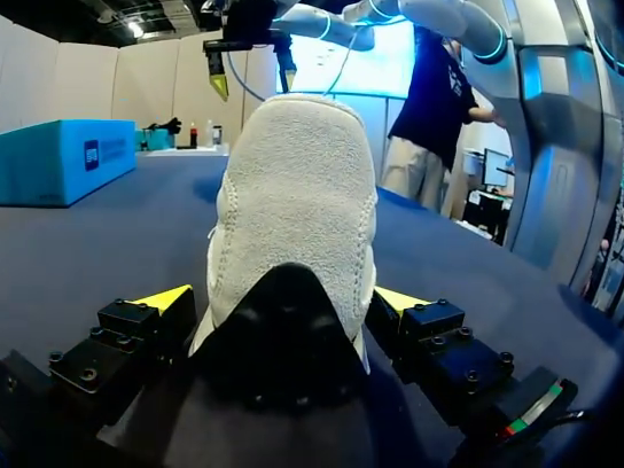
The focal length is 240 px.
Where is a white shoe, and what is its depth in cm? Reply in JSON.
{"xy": [296, 201], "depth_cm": 6.1}
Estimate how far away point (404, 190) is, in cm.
106.2
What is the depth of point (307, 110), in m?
0.065
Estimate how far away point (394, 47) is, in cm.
130.4
